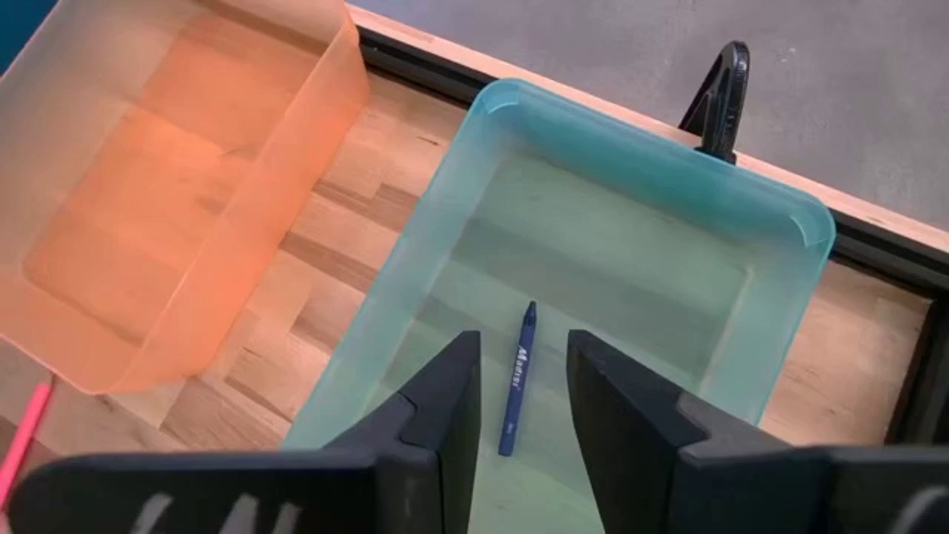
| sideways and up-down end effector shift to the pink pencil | 30.0 cm to the left / 13.0 cm down |
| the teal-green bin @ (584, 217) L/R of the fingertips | Right |
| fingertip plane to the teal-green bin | 19.9 cm |
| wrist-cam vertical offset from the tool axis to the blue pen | 9.3 cm down |
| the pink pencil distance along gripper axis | 16.5 cm |
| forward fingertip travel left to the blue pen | 14.8 cm |
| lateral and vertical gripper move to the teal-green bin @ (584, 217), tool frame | 5.2 cm to the right / 2.0 cm down |
